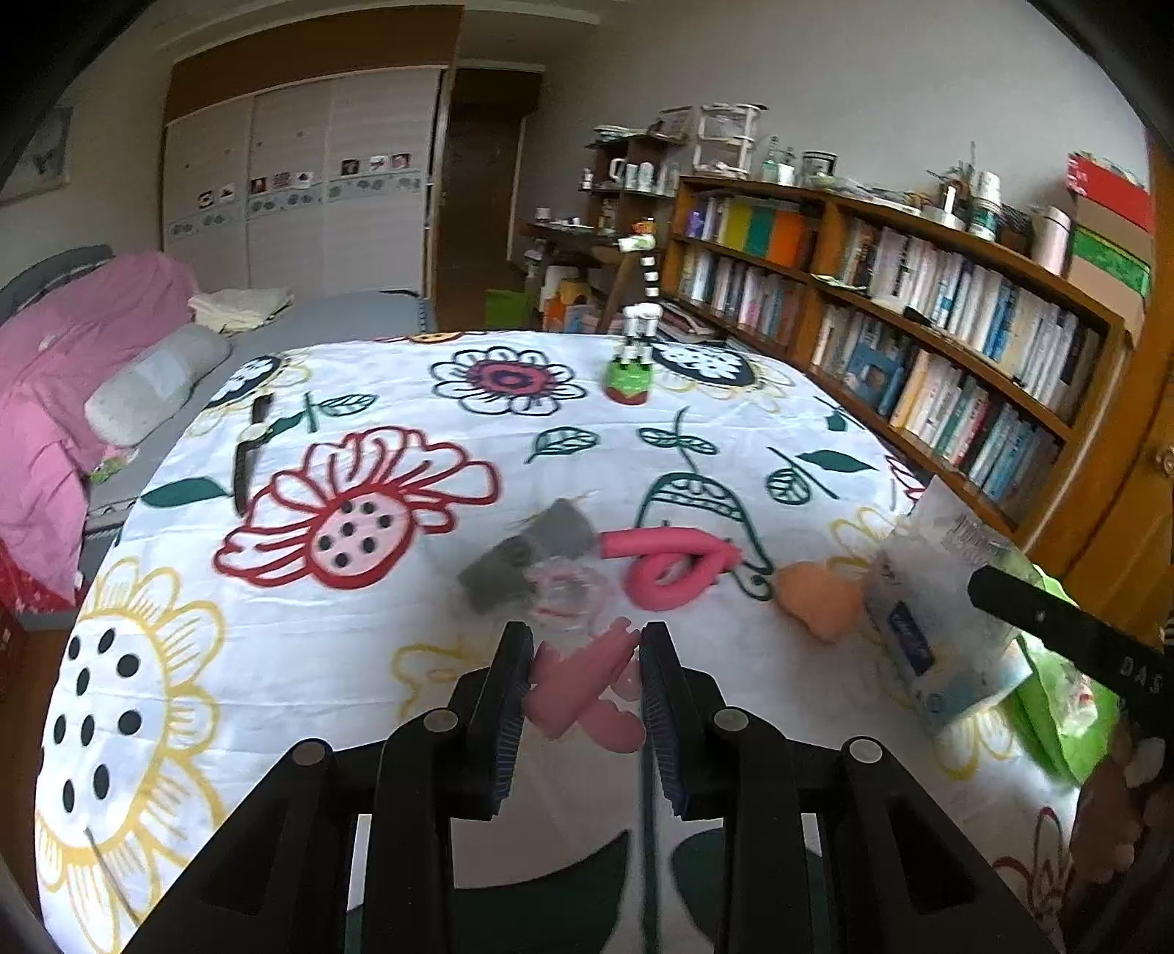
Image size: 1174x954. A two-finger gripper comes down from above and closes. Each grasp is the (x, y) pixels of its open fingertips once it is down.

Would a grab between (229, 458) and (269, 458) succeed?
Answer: Yes

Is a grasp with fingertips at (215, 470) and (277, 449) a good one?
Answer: Yes

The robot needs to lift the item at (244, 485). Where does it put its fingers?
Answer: [[226, 473], [263, 462]]

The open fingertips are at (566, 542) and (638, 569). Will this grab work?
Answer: No

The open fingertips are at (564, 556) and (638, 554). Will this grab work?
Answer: No

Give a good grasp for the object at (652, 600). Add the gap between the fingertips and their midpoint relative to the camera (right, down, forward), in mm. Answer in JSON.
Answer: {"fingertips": [[600, 529], [603, 585]], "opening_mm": 44, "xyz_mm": [7, 22, 262]}

